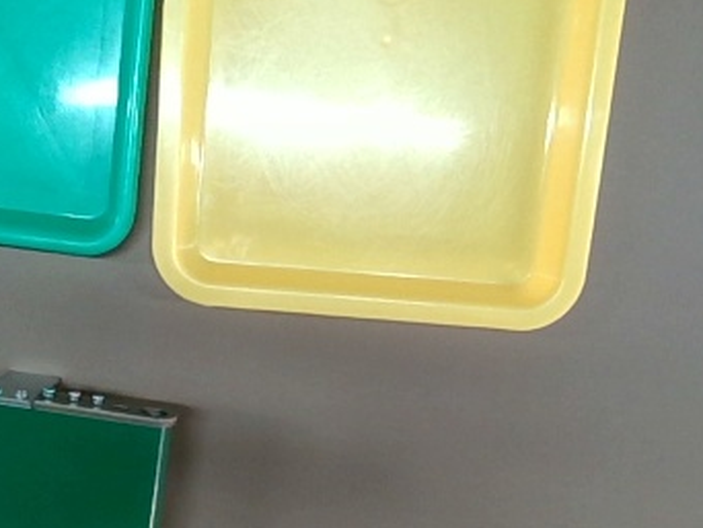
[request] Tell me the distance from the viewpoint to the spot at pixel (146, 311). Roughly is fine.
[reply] Approx. 20 inches.
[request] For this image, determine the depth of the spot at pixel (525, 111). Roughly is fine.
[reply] Approx. 20 inches.
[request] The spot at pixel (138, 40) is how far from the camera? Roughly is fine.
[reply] Approx. 19 inches.
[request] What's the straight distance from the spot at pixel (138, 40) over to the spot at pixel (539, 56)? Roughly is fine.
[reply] Approx. 10 inches.
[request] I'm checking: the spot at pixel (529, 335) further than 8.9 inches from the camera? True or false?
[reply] True.
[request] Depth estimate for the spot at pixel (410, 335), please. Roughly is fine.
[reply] Approx. 20 inches.
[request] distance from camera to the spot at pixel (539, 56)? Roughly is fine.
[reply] Approx. 20 inches.
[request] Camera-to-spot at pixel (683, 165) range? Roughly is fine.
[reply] Approx. 21 inches.
